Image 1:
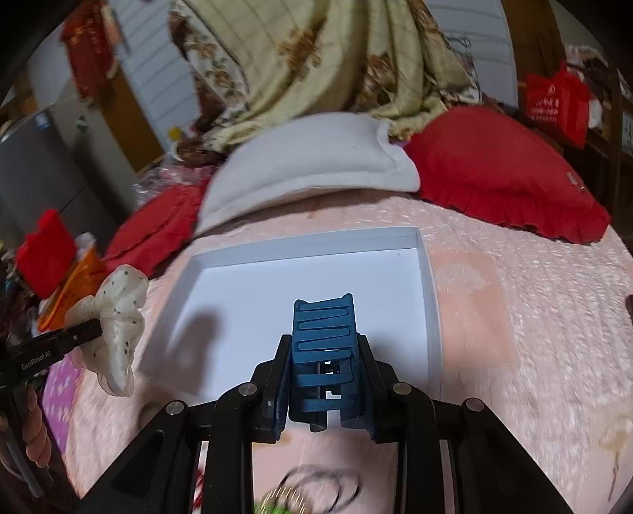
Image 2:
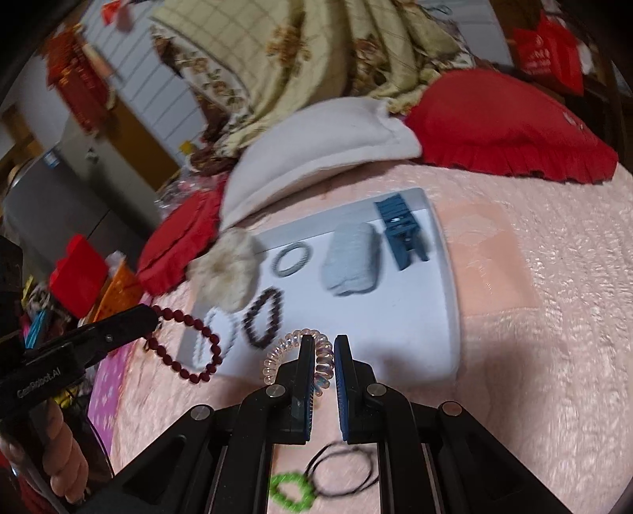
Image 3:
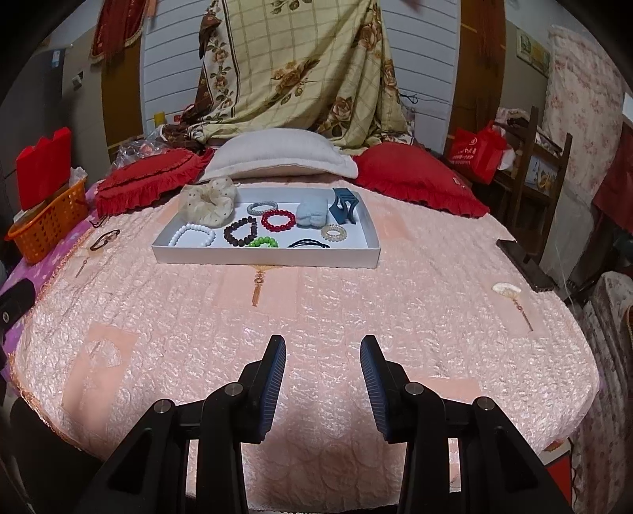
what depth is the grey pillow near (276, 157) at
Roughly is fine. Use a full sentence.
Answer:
The photo places the grey pillow near (276, 157) at a depth of 53 centimetres.
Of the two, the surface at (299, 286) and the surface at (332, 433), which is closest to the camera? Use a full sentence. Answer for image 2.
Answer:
Depth-wise, of the surface at (299, 286) and the surface at (332, 433), the nearer is the surface at (332, 433).
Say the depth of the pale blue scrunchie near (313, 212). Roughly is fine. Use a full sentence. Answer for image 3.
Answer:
The distance between the lens and the pale blue scrunchie near (313, 212) is 38 centimetres.
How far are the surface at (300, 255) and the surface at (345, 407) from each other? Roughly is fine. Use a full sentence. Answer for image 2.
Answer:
The distance separating the surface at (300, 255) and the surface at (345, 407) is roughly 26 centimetres.
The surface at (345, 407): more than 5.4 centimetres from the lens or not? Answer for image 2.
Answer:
Yep.
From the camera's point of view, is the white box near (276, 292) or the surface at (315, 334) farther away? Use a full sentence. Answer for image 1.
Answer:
From the camera's viewpoint, the farther of the surface at (315, 334) and the white box near (276, 292) is the white box near (276, 292).
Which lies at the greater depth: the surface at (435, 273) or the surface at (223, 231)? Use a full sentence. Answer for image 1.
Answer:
Depth comparison of the surface at (435, 273) and the surface at (223, 231): the farther is the surface at (223, 231).
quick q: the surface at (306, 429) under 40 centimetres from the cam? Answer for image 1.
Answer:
Yep.
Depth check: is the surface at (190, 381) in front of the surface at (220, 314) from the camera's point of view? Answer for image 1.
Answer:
Yep.
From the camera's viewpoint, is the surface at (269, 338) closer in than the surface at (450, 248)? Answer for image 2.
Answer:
Nope.
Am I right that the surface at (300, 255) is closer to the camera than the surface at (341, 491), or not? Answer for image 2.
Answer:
Nope.
